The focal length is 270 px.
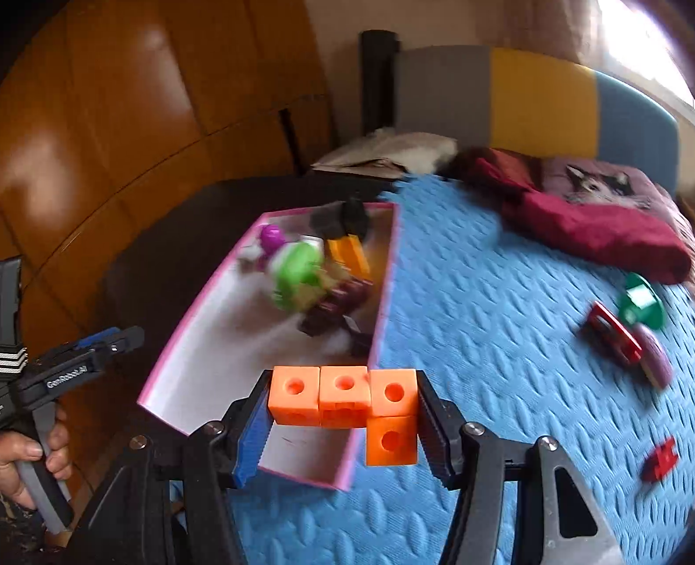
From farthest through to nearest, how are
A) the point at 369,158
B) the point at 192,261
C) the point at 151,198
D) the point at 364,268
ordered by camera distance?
the point at 151,198 > the point at 369,158 > the point at 192,261 > the point at 364,268

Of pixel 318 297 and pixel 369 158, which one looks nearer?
pixel 318 297

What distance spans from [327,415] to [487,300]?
0.195m

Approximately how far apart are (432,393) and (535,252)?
0.267 meters

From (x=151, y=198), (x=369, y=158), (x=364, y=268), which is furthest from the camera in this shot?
(x=151, y=198)

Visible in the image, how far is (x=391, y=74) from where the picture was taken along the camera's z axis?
84.2 cm

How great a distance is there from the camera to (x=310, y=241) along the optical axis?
0.259 m

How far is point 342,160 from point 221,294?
56.0 cm

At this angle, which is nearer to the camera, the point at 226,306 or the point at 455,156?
the point at 226,306

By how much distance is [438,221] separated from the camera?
0.333 metres

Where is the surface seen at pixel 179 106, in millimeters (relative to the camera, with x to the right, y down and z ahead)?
(-587, -643, 672)

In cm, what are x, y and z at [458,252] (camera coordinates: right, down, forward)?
(12.4, -3.5, 28.3)

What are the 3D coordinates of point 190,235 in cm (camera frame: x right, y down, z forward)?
(-35.2, -11.3, 53.2)

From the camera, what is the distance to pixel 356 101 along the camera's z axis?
3.968 feet

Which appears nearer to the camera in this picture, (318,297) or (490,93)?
(318,297)

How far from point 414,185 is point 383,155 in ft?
0.791

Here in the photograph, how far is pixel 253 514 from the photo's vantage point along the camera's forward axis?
0.124 meters

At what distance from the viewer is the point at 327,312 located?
181 millimetres

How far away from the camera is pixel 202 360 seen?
22.9cm

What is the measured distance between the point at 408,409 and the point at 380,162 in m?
0.571

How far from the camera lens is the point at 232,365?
0.220 meters

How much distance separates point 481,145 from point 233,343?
94.9cm

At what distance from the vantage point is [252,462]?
70mm
